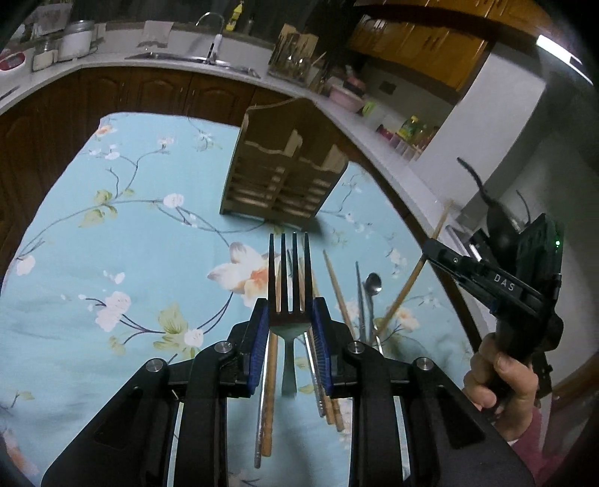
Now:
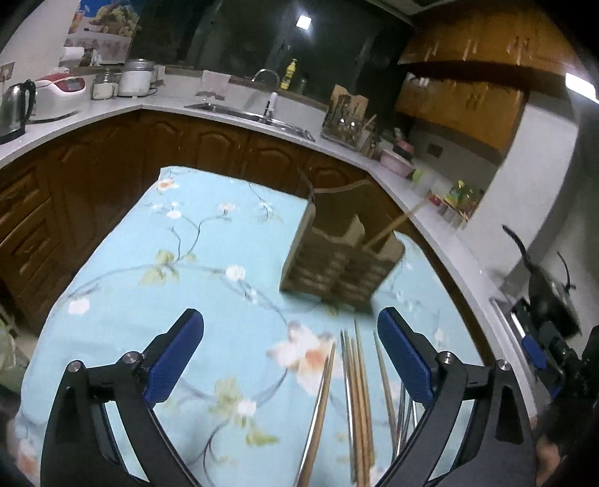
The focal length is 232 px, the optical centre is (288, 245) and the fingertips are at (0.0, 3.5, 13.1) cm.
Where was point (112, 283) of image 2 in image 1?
[54, 232]
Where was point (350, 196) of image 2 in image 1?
[287, 110]
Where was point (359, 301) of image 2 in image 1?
[304, 218]
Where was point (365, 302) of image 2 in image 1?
[311, 219]
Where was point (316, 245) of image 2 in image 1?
[251, 158]
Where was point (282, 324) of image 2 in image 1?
[223, 245]
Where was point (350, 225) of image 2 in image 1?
[288, 139]
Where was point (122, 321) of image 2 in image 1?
[64, 269]
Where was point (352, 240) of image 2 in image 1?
[289, 152]
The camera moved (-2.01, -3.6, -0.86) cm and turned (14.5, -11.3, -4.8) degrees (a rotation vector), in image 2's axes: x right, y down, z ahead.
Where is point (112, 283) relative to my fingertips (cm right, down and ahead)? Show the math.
Same point in image 1: (54, 232)
Lens distortion: too large to triangulate
Estimated depth ≈ 23.9 cm
Right of the camera ≈ -23.3 cm
Down from the camera ≈ 4.9 cm
From the fingertips = (right, down, depth) − fingertips = (-23.3, 4.9, 23.9) − (0.0, 3.5, 13.1) = (-23.3, 1.4, 10.8) cm
If I closed now, would that point be between the fingertips? no
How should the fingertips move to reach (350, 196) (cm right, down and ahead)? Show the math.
Same point in image 1: (287, 110)
Lens distortion: too large to triangulate
Estimated depth ≈ 31.9 cm
Right of the camera ≈ 8.9 cm
Down from the camera ≈ -7.1 cm
From the fingertips = (right, down, depth) − fingertips = (8.9, -7.1, 31.9) − (0.0, 3.5, 13.1) = (8.9, -10.6, 18.8) cm
If I closed now, would that point be between the fingertips? no
